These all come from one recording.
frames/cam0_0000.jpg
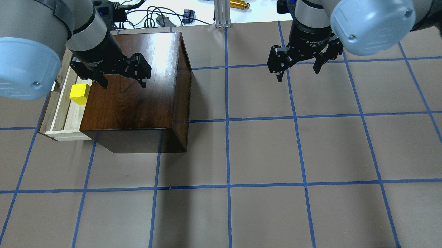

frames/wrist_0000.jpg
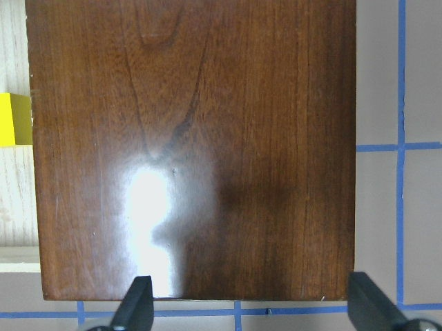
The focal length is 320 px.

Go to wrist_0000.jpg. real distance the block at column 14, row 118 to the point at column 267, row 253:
26.5 cm
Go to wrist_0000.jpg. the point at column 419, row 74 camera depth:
45.3 cm
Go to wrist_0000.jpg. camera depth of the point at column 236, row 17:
24.8 cm
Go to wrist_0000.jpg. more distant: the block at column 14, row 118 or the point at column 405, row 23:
the point at column 405, row 23
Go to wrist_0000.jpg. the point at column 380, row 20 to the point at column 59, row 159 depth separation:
18.8 cm
